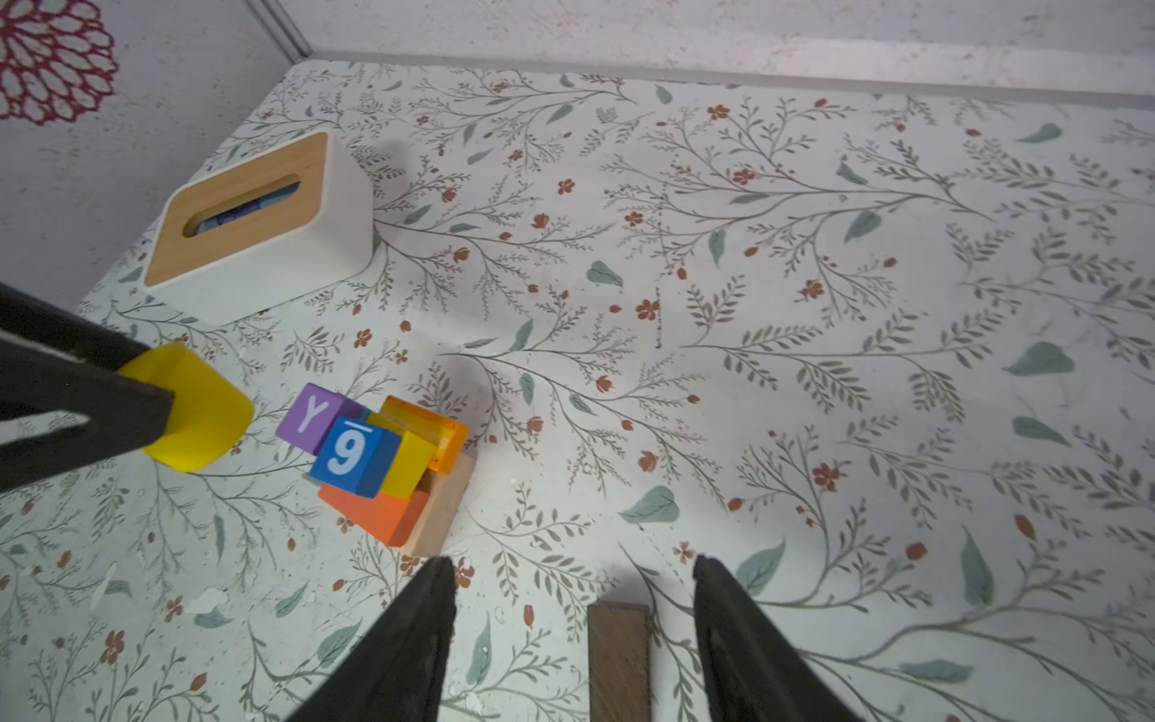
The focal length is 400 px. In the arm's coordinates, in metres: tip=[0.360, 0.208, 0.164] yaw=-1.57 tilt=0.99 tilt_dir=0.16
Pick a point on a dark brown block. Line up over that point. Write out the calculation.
Dark brown block: at (619, 623)
Spot straight below the gripper: (637, 583)
Offset right in the image ≈ -0.008 m
Offset up in the image ≈ -0.016 m
Image right, in the arm's axes = (cos(yaw), sin(yaw)) = (cos(-1.57), sin(-1.57)) = (0.001, -1.000)
Image up, in the arm's axes = (-sin(yaw), cos(yaw)) = (1.000, 0.001)
Move = offset right × image right + offset up × image up = -0.008 × (0.001, -1.000) + (-0.016) × (1.000, 0.001) = (-0.016, 0.008) m
Target = tip + move = (0.360, 0.208) + (-0.016, 0.008) = (0.344, 0.216) m
Distance to move = √((-0.016)² + 0.008²) = 0.018 m
Already lined up (within 0.02 m)? 0.018 < 0.02, so yes
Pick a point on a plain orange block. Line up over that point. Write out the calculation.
Plain orange block: at (387, 515)
Spot straight below the gripper: (637, 583)
Offset right in the image ≈ -0.130 m
Offset up in the image ≈ 0.032 m
Image right, in the arm's axes = (cos(yaw), sin(yaw)) = (cos(-1.57), sin(-1.57)) = (0.001, -1.000)
Image up, in the arm's axes = (-sin(yaw), cos(yaw)) = (1.000, 0.001)
Move = offset right × image right + offset up × image up = -0.130 × (0.001, -1.000) + 0.032 × (1.000, 0.001) = (0.032, 0.130) m
Target = tip + move = (0.360, 0.208) + (0.032, 0.130) = (0.392, 0.338) m
Distance to move = √(0.032² + 0.130²) = 0.134 m
Already lined up (within 0.02 m)? 0.134 ≥ 0.02, so no
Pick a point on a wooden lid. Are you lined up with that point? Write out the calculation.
Wooden lid: at (294, 163)
Spot straight below the gripper: (637, 583)
Offset right in the image ≈ -0.274 m
Offset up in the image ≈ 0.314 m
Image right, in the arm's axes = (cos(yaw), sin(yaw)) = (cos(-1.57), sin(-1.57)) = (0.001, -1.000)
Image up, in the arm's axes = (-sin(yaw), cos(yaw)) = (1.000, 0.001)
Move = offset right × image right + offset up × image up = -0.274 × (0.001, -1.000) + 0.314 × (1.000, 0.001) = (0.314, 0.274) m
Target = tip + move = (0.360, 0.208) + (0.314, 0.274) = (0.674, 0.482) m
Distance to move = √(0.314² + 0.274²) = 0.417 m
Lined up (within 0.02 m)? 0.417 ≥ 0.02, so no
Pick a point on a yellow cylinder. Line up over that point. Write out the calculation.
Yellow cylinder: at (210, 417)
Spot straight below the gripper: (637, 583)
Offset right in the image ≈ -0.122 m
Offset up in the image ≈ 0.046 m
Image right, in the arm's axes = (cos(yaw), sin(yaw)) = (cos(-1.57), sin(-1.57)) = (0.001, -1.000)
Image up, in the arm's axes = (-sin(yaw), cos(yaw)) = (1.000, 0.001)
Move = offset right × image right + offset up × image up = -0.122 × (0.001, -1.000) + 0.046 × (1.000, 0.001) = (0.046, 0.122) m
Target = tip + move = (0.360, 0.208) + (0.046, 0.122) = (0.406, 0.330) m
Distance to move = √(0.046² + 0.122²) = 0.130 m
Already lined up (within 0.02 m)? 0.130 ≥ 0.02, so no
